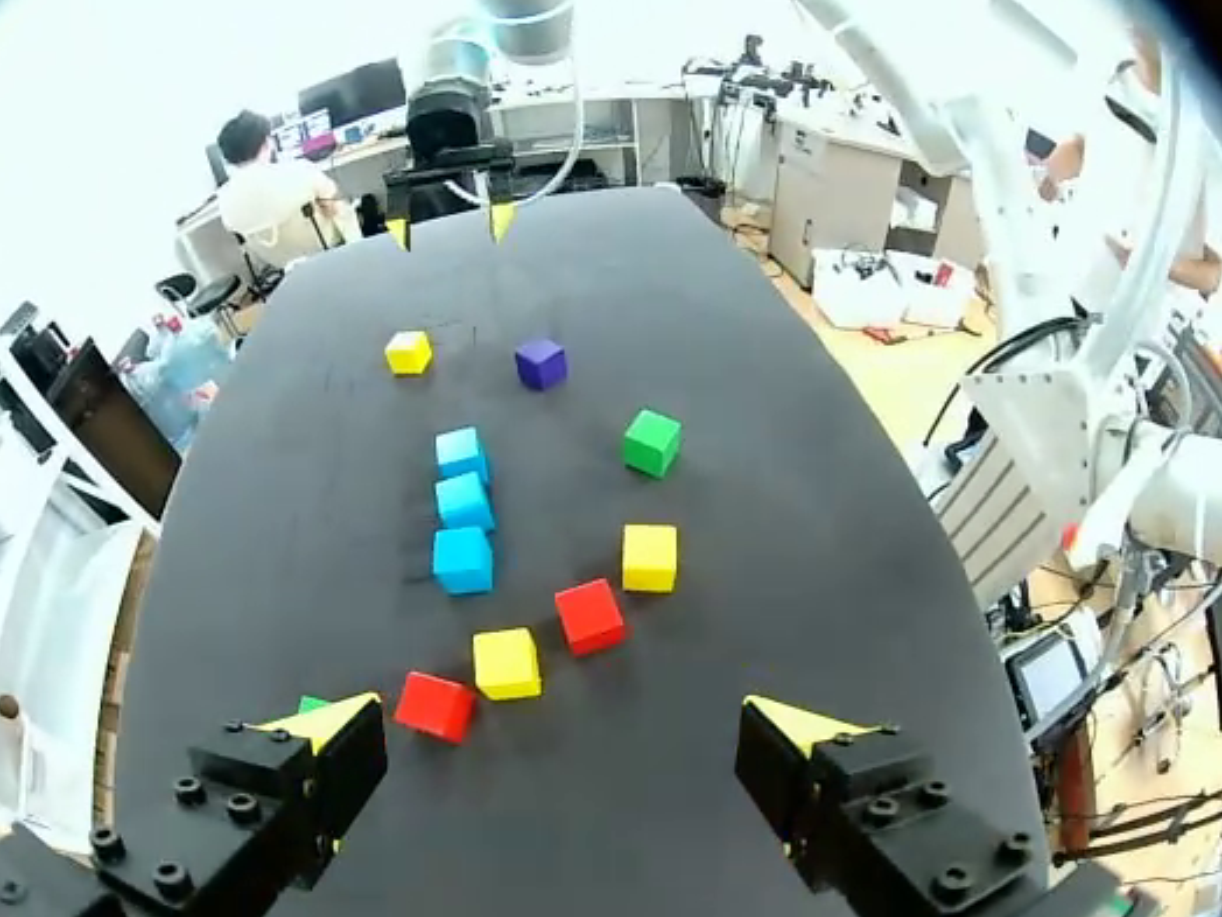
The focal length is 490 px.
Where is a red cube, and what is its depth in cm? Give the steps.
Location: (591, 617)
Edges: (581, 587), (601, 647)
Apparent size = √((601 - 581)² + (647 - 587)²) = 63 px
Physical size ≈ 3.5 cm
Distance from the camera = focal length · physical size / apparent size = 490 · 3.5 / 63 = 27.2 cm
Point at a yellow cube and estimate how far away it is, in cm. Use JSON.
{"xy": [507, 675], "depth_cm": 24.6}
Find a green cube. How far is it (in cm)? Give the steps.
Location: (654, 437)
Edges: (641, 469), (662, 415)
Apparent size = √((662 - 641)² + (469 - 415)²) = 58 px
Physical size ≈ 4.1 cm
Distance from the camera = focal length · physical size / apparent size = 490 · 4.1 / 58 = 34.6 cm
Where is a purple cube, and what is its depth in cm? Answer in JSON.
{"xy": [539, 360], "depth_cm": 38.4}
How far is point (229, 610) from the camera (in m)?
0.317
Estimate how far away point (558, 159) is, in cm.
224.7
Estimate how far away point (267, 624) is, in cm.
30.8
